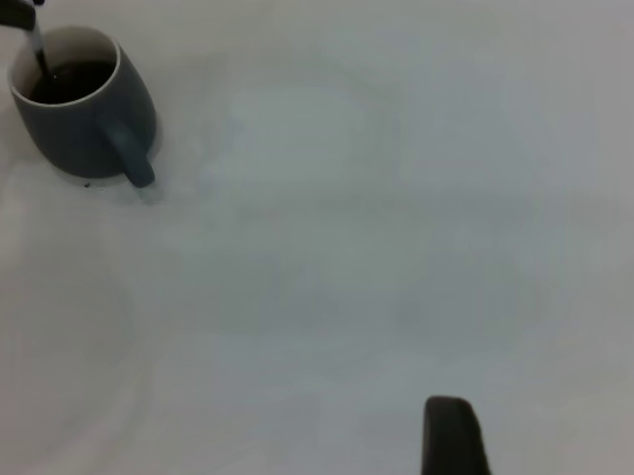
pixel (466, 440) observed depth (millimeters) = 107
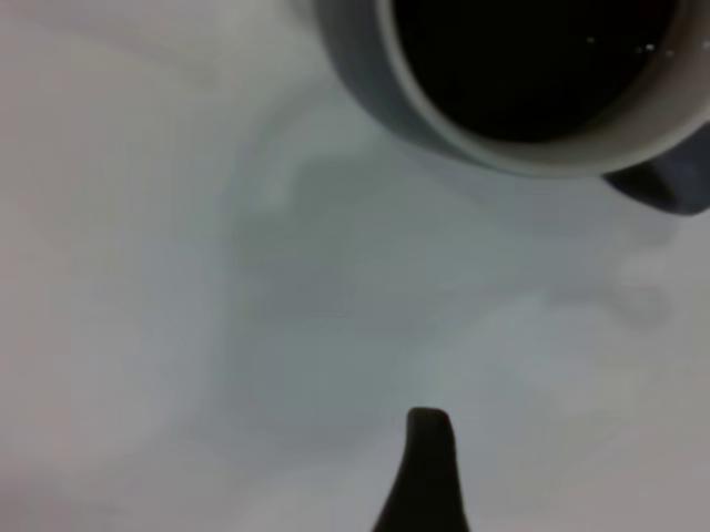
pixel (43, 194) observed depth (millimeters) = 235
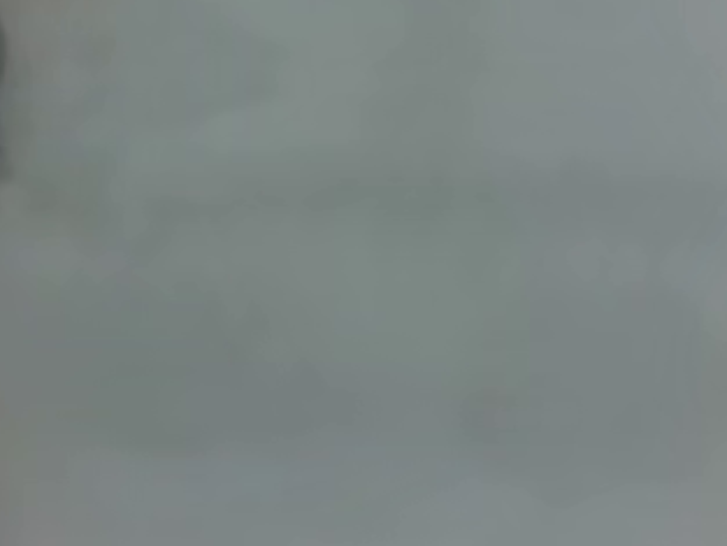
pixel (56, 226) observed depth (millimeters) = 569
